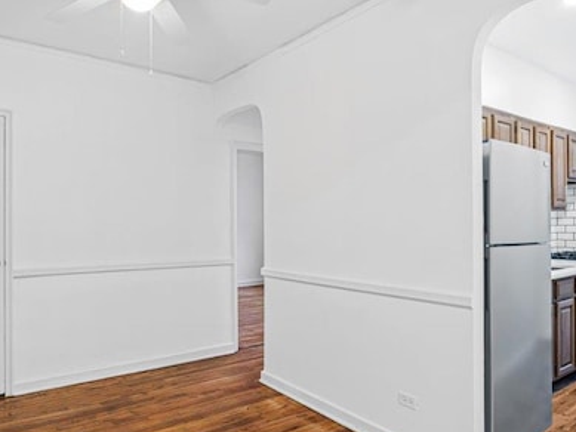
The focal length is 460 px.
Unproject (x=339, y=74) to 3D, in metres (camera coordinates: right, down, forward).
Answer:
(0.34, -0.95, 3.10)

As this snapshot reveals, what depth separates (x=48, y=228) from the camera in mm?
3563

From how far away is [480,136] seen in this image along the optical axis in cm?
238

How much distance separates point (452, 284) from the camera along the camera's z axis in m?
2.43

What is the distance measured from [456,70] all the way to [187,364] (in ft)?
10.9

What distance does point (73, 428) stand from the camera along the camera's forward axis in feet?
9.39

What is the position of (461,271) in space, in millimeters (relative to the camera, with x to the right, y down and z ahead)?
(879, 284, 2398)

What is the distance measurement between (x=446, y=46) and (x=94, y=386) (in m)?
3.47

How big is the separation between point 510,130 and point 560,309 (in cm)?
144

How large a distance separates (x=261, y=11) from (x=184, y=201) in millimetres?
1988

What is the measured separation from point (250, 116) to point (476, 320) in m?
3.35

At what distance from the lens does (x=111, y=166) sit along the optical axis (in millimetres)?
3886

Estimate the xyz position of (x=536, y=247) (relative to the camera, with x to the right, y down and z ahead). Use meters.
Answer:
(1.44, 0.19, 2.77)

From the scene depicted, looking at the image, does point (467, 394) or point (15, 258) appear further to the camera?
point (15, 258)

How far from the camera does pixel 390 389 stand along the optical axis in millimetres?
2739

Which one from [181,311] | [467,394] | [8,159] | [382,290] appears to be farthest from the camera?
[181,311]

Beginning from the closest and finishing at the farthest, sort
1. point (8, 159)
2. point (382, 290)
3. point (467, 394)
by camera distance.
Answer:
point (467, 394), point (382, 290), point (8, 159)

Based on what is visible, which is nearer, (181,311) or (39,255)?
(39,255)

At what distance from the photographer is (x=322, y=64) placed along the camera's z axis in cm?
325

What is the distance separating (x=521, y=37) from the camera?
3700 mm

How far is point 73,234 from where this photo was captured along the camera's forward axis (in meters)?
3.68

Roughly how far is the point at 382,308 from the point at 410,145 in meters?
0.98

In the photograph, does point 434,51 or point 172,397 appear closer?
point 434,51
